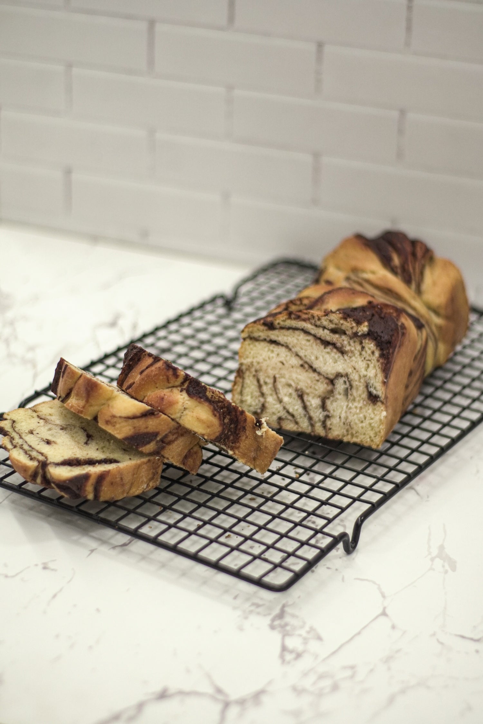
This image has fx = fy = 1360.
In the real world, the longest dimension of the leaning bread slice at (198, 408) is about 0.099 m.
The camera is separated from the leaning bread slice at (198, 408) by 0.746 m.
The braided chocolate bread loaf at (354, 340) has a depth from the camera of 0.807 m.
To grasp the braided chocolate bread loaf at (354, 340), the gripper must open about 0.095 m.
